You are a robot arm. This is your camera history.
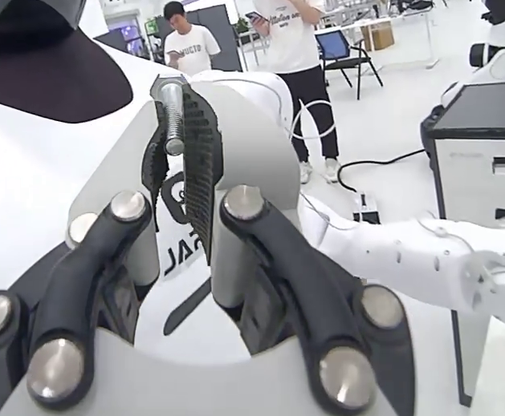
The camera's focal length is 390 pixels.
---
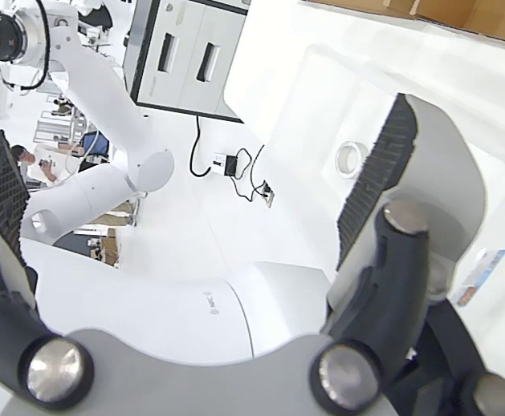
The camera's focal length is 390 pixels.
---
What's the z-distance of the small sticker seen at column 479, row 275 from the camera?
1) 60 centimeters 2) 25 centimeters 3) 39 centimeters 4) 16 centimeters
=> 3) 39 centimeters
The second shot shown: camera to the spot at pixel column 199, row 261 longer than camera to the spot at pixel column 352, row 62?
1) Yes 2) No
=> 1) Yes
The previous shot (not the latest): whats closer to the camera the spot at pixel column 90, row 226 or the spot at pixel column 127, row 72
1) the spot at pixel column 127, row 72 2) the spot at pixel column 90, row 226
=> 2) the spot at pixel column 90, row 226
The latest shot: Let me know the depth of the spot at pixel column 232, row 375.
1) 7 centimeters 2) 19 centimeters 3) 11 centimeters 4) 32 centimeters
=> 1) 7 centimeters
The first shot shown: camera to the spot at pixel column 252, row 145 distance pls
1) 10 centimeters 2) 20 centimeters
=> 1) 10 centimeters
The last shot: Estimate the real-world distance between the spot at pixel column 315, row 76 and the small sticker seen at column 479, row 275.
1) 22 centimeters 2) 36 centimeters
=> 2) 36 centimeters
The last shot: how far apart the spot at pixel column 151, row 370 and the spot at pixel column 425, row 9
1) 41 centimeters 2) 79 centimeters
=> 1) 41 centimeters
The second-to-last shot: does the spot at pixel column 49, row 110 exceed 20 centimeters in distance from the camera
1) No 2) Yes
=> 2) Yes
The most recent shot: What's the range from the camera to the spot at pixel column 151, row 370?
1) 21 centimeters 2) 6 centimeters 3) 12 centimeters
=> 2) 6 centimeters
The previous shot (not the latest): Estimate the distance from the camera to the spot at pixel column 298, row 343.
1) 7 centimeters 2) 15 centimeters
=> 1) 7 centimeters
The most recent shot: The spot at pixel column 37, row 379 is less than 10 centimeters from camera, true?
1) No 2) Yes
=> 2) Yes
